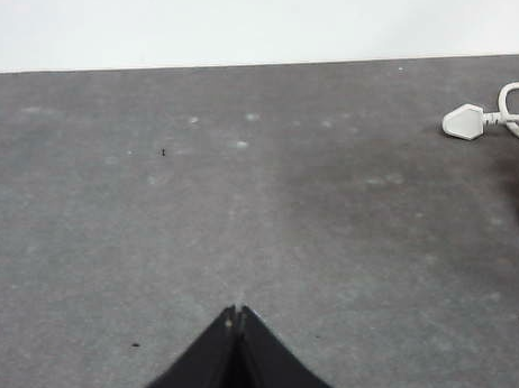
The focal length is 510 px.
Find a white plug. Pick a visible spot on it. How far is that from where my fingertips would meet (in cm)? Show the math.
Where the fingertips would meet: at (236, 323), depth ≈ 13.3 cm
White plug: at (464, 122), depth ≈ 50.2 cm
Ahead = object depth − fingertip depth = 50.2 − 13.3 = 36.9 cm
Right of the fingertips ≈ 22.3 cm
Down from the fingertips ≈ -12.3 cm
Straight-line distance = √(ahead² + right² + down²) = √(36.9² + 22.3² + (-12.3)²) = 44.8 cm
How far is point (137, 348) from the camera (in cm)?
27.9
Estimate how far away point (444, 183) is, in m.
0.43
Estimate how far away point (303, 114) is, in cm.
56.0
